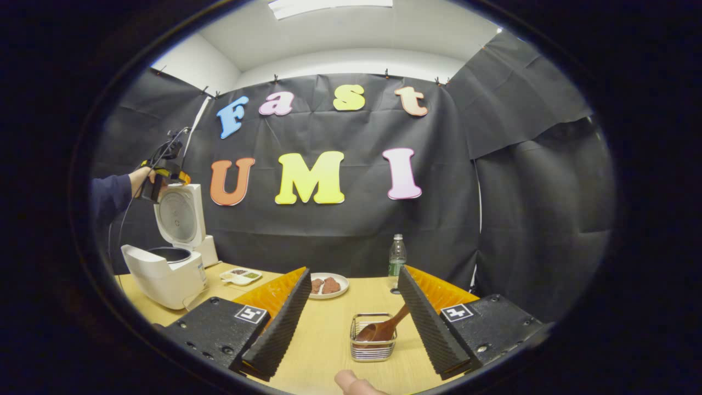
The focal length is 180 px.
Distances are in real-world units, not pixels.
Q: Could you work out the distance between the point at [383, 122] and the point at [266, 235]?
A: approximately 915 millimeters
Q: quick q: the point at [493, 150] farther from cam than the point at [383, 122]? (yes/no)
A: no
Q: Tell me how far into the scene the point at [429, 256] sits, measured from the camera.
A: approximately 786 millimeters
